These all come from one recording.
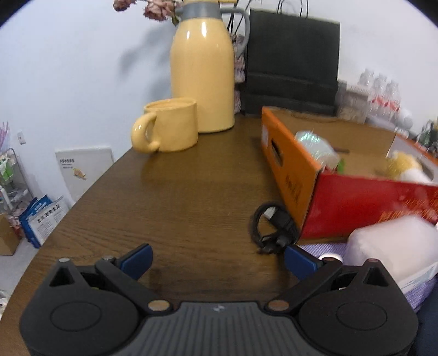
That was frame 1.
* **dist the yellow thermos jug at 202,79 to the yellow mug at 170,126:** 0.128 m
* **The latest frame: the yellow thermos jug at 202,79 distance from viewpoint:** 0.345 m
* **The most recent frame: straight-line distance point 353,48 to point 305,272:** 0.741 m
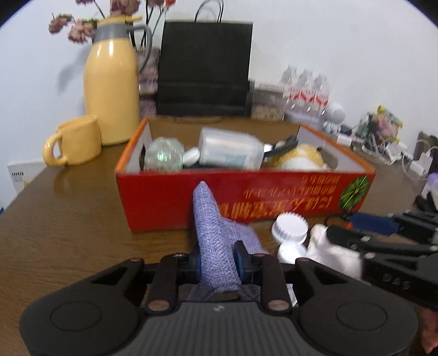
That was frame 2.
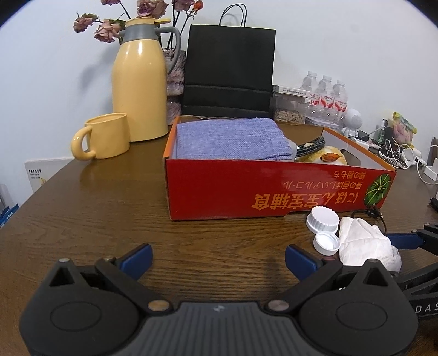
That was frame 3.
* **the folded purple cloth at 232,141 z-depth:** 0.246 m
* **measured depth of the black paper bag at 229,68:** 0.497 m
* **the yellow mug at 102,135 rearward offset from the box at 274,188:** 0.127 m
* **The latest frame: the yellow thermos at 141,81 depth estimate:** 0.373 m
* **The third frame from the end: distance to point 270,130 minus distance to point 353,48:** -0.164 m
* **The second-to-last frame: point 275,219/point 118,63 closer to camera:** point 275,219
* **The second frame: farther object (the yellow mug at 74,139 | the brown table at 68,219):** the yellow mug
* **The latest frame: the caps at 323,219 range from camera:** 0.206 m
